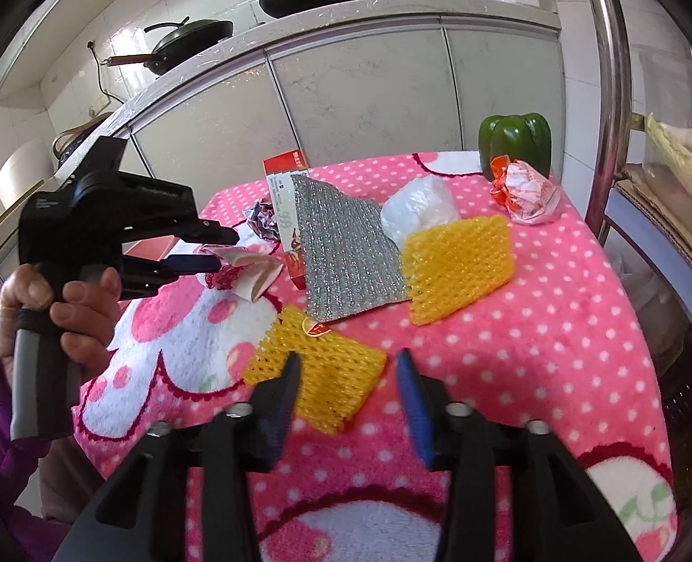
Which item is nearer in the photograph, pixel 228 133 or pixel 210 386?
pixel 210 386

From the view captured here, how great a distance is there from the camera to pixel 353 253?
206 millimetres

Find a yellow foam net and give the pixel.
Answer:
[319,372]

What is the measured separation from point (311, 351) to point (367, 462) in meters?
0.071

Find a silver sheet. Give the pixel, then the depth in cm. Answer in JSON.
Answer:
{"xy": [347, 248], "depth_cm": 20.8}

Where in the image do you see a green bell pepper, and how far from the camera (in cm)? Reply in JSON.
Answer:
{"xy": [515, 135], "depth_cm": 20.0}

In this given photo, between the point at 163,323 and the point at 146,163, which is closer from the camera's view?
the point at 163,323

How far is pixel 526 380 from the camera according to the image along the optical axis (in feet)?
0.401

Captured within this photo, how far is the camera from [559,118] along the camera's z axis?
52.4cm

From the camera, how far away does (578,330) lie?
128 mm

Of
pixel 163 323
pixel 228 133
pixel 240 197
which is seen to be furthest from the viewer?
pixel 228 133

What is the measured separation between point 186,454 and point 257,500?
78mm

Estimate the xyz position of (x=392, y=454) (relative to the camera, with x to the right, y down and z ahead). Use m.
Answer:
(0.023, 0.085, 0.116)

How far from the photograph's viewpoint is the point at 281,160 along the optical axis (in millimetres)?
249

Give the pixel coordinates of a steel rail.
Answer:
[615, 99]

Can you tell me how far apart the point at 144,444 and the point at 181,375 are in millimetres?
154

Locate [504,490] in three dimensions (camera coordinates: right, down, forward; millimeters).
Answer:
(73, 96, 86)

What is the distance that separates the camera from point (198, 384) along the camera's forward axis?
17.6 centimetres

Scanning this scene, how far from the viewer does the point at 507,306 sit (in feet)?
0.528

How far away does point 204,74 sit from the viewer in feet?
1.405

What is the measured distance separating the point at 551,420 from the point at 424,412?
89 mm

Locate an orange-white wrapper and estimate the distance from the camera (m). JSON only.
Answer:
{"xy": [524, 190], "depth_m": 0.183}

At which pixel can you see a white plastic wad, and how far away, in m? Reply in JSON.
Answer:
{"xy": [420, 208], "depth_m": 0.180}
